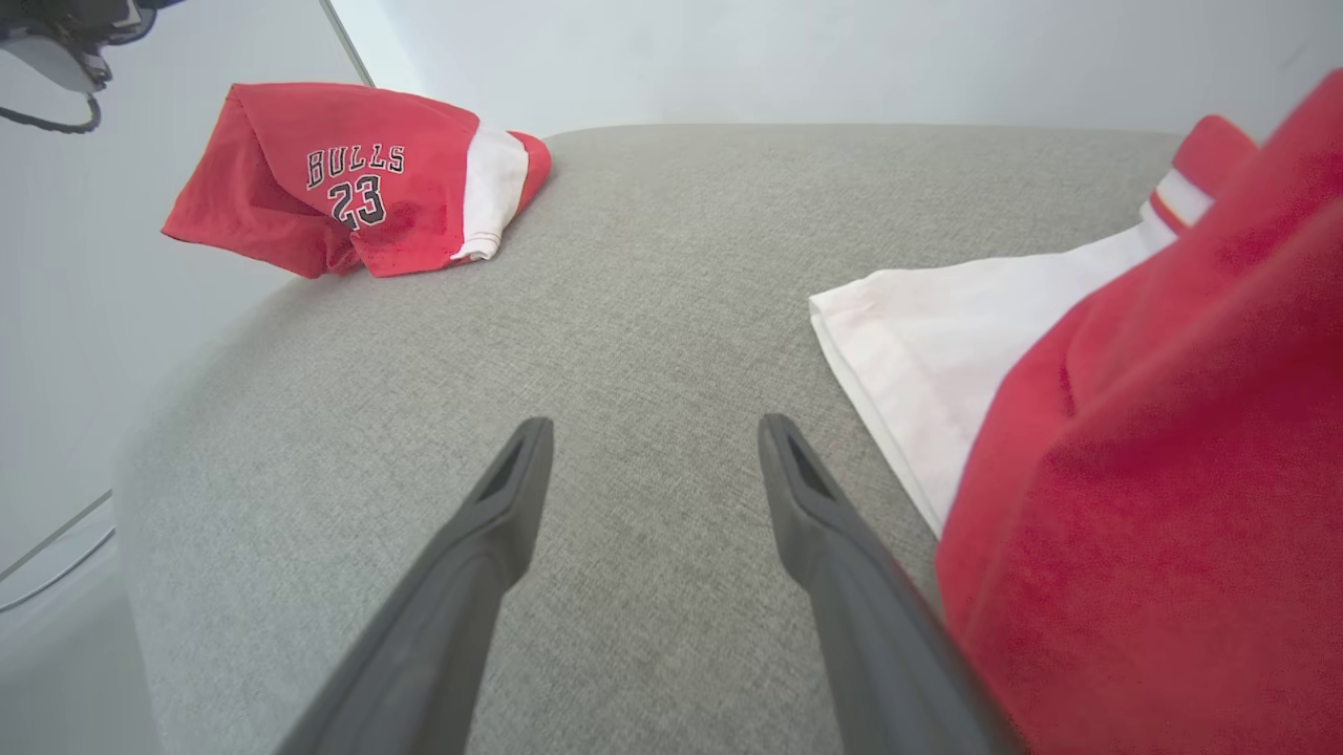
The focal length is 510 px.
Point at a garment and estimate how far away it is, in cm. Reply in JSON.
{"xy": [352, 176], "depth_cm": 31.0}
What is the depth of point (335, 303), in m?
0.32
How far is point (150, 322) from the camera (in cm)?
76.5
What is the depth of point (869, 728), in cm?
6.3
